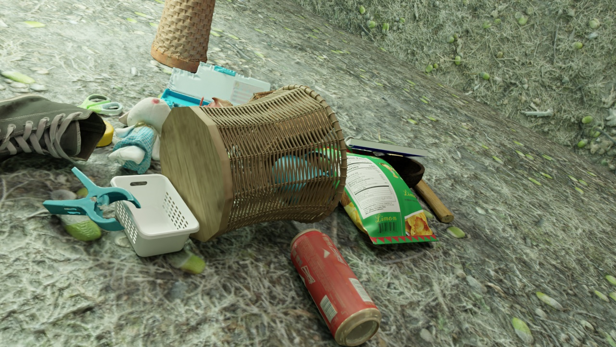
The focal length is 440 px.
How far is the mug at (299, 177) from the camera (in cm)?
81.3
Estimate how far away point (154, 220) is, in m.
0.578
